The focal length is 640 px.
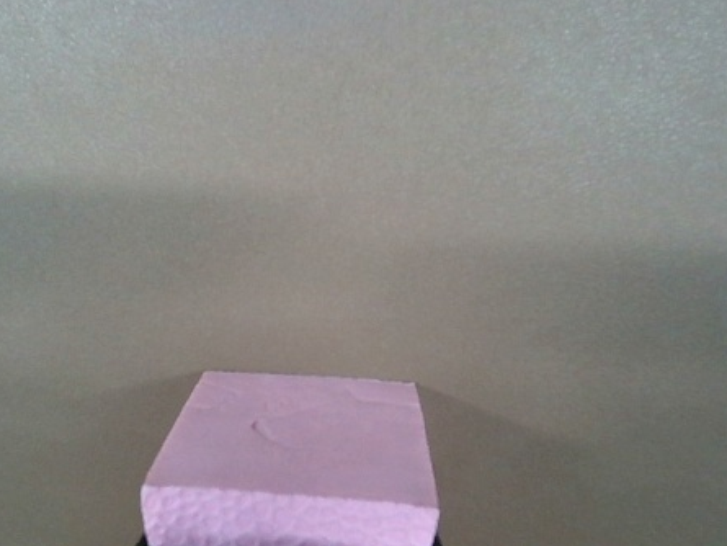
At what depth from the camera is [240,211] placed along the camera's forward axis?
0.552 ft

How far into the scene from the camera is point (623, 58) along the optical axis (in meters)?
0.160

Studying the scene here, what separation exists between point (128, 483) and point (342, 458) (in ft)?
0.281

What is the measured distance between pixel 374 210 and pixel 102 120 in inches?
2.95

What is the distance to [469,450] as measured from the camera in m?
0.180

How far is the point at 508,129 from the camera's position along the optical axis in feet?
0.537

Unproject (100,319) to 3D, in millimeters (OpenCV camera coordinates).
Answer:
(-74, 13, 174)

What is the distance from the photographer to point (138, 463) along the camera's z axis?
18.3 cm

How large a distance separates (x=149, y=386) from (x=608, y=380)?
5.09 inches

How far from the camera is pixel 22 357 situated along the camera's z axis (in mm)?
177

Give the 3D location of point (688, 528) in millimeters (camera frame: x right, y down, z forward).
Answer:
(95, 75, 184)

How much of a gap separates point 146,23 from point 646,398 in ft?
0.543

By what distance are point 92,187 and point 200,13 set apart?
0.173 feet

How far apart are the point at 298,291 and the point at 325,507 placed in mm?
66

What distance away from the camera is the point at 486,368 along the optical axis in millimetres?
176

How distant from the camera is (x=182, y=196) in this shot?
6.60 inches

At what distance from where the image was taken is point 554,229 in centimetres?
16.8

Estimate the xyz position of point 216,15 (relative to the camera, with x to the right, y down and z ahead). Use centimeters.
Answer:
(-3.7, -6.4, 15.9)
